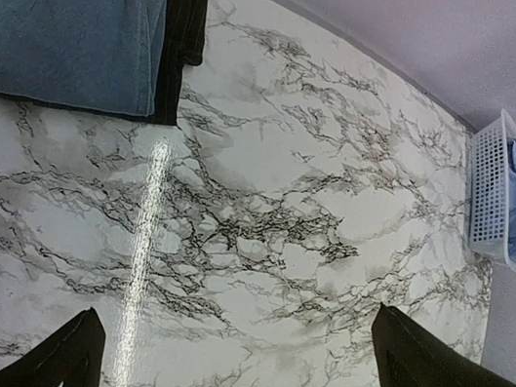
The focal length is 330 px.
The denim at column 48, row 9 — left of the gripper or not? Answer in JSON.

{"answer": true}

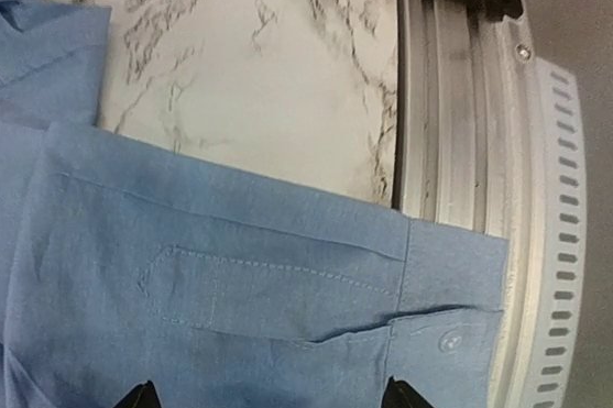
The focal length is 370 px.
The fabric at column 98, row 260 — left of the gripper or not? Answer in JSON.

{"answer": true}

